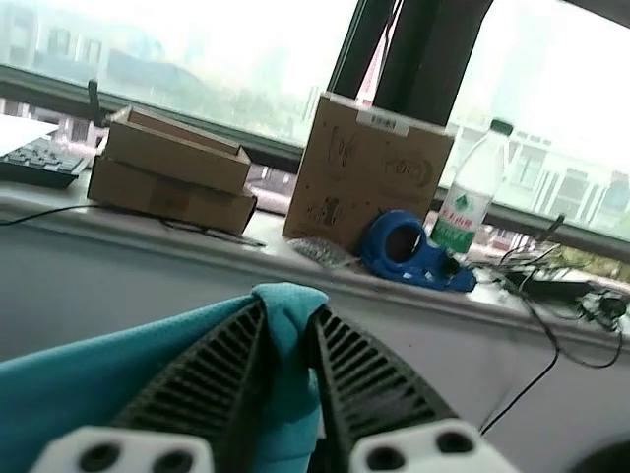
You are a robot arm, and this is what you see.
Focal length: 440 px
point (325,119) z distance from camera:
57.5 cm
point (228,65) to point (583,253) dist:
94.1 cm
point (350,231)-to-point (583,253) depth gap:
47.4 cm
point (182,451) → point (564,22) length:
117.7 cm
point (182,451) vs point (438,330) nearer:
point (182,451)
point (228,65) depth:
93.8 cm
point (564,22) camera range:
98.4 cm
